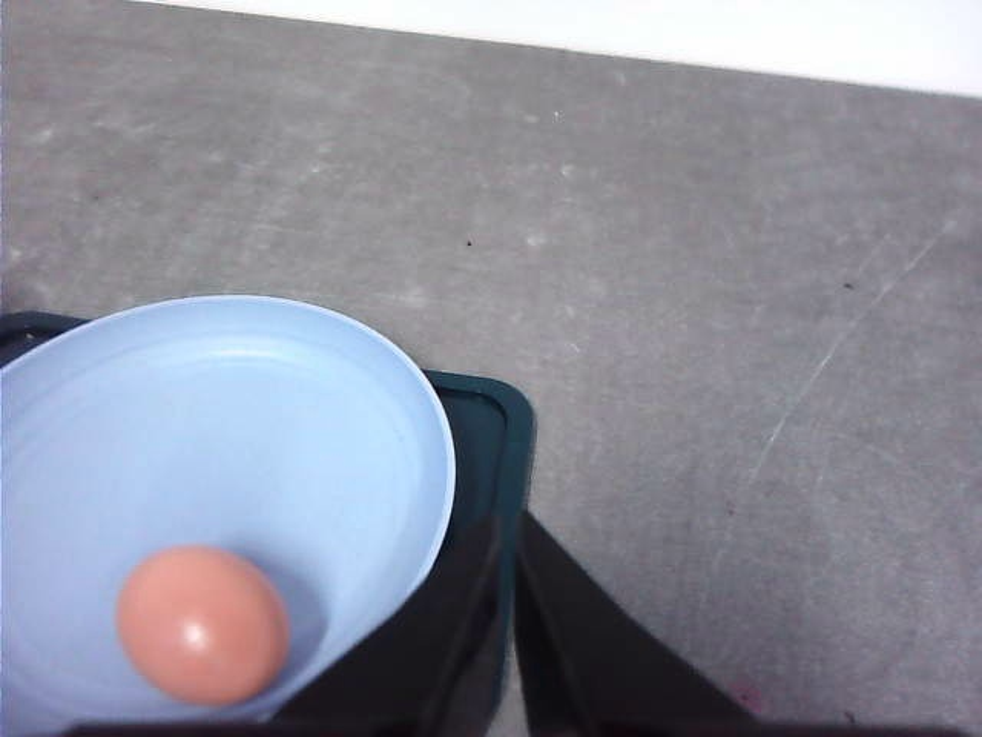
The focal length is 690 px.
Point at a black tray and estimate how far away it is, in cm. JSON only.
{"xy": [493, 421], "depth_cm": 31.9}
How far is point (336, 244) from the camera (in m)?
0.403
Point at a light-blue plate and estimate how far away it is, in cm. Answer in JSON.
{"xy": [261, 429], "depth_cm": 30.2}
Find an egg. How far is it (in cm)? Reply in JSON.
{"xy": [203, 625], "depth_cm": 20.8}
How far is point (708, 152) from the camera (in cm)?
50.3
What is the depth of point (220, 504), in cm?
27.8
